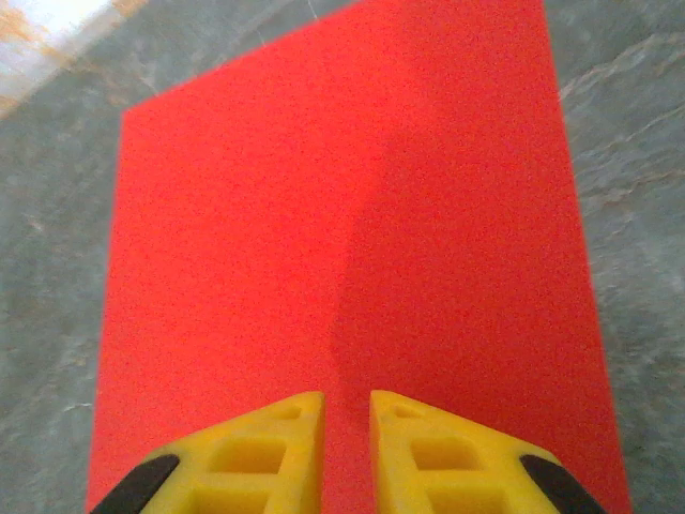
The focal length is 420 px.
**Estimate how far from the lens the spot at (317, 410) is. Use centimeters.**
roughly 7.9 centimeters

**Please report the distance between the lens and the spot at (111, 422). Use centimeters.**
roughly 17.5 centimeters

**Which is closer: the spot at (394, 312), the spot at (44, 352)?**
the spot at (394, 312)

